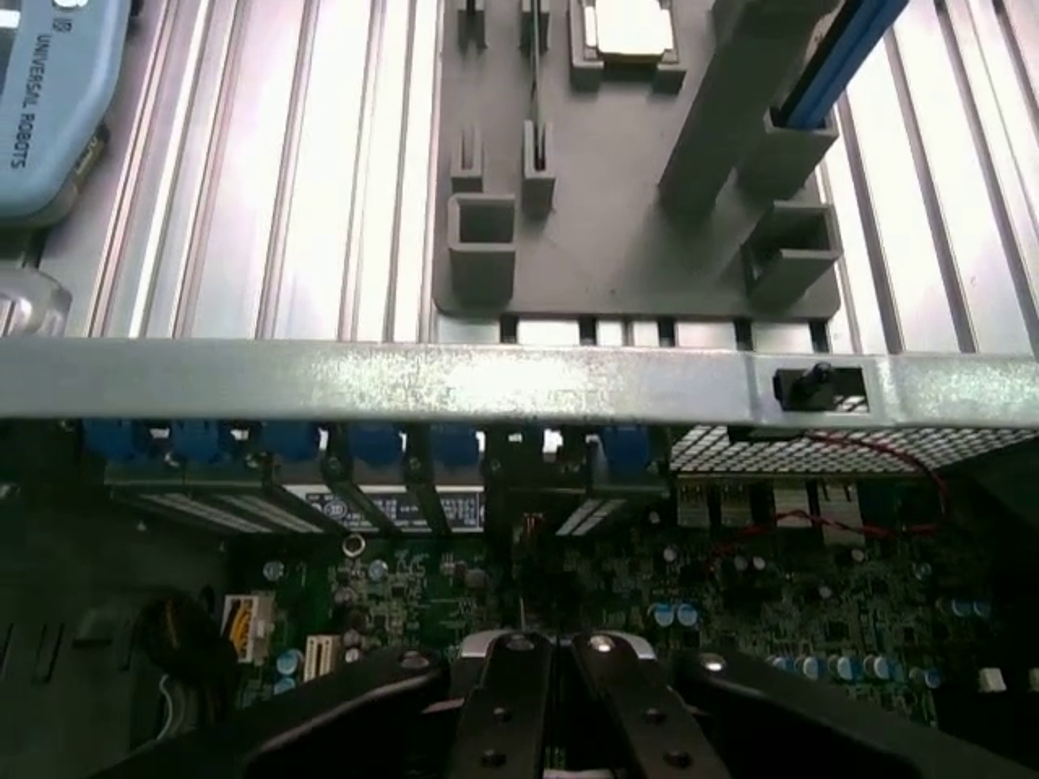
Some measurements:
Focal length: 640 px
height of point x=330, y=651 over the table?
About 31 millimetres
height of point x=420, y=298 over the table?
About 0 millimetres
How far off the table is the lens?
About 289 millimetres
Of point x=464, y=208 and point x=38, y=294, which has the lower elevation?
Point x=464, y=208
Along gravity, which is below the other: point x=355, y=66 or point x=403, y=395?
Point x=355, y=66
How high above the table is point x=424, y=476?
About 126 millimetres
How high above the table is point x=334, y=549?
About 19 millimetres
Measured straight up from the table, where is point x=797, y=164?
About 27 millimetres
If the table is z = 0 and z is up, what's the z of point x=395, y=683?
About 186 millimetres
